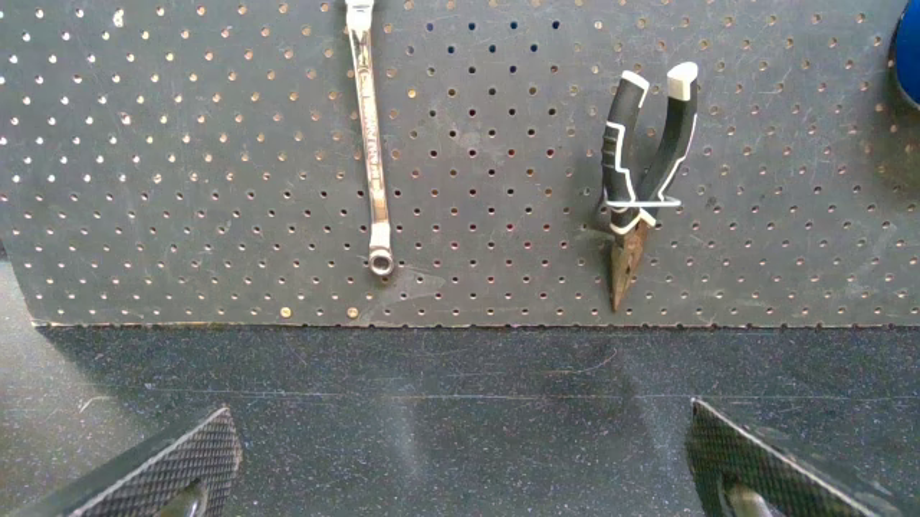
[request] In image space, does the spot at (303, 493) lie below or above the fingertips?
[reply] The spot at (303, 493) appears below the fingertips in the shot.
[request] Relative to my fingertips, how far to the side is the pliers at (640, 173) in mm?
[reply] 113 mm right or so.
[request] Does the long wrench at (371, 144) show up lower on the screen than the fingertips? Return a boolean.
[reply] False.
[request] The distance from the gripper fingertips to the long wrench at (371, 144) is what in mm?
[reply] The long wrench at (371, 144) is 245 mm away.
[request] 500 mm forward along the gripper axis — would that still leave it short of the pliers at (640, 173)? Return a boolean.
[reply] False
